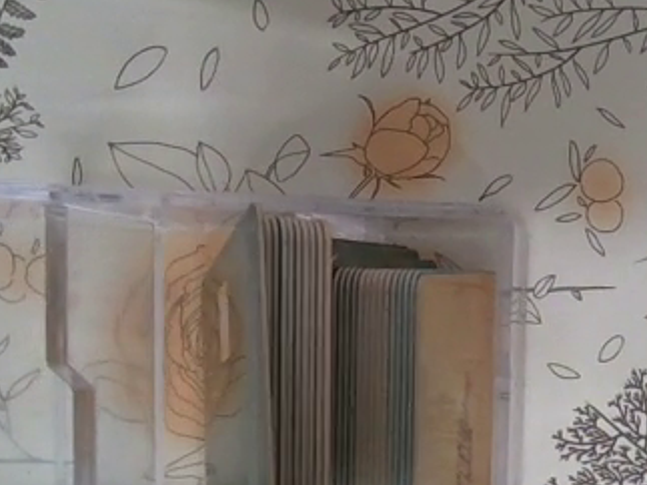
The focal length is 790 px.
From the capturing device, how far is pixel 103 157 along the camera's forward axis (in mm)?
163

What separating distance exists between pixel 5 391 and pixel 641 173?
143mm

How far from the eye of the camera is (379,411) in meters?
0.10

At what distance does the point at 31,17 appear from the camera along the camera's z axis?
0.536 ft

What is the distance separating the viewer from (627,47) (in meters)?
0.17

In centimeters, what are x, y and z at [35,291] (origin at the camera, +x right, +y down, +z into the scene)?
(-5.7, 1.0, 16.2)

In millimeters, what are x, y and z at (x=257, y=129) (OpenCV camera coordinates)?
(-13, -23, 166)

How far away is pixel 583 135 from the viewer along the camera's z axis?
0.17 meters

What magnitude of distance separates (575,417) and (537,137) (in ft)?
0.21

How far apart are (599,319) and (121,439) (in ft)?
0.35

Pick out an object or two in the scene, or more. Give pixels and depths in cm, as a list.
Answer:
- credit cards (379, 471): 9.8 cm

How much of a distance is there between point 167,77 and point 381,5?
0.154ft

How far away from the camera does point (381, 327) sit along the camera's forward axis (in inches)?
3.90

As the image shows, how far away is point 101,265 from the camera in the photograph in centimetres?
16.3

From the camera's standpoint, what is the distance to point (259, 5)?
16.7 centimetres
